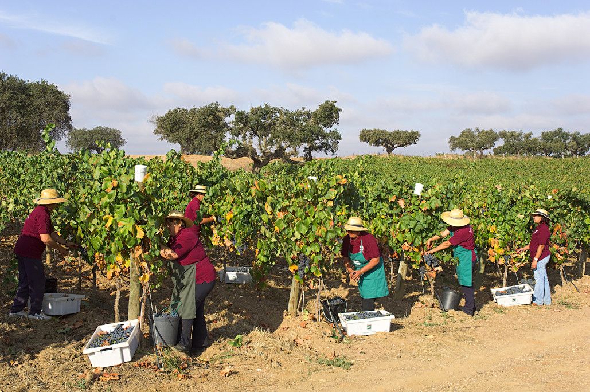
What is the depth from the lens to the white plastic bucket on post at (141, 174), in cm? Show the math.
Edges: (140, 164), (140, 182)
True span parallel to the image plane ≈ 18.3 cm
Apparent span = 182 − 164 = 18 px
Focal length ≈ 450 px
Distance from the camera = focal length × true span / apparent span = 450 × 18.3 / 18 = 457.5 cm
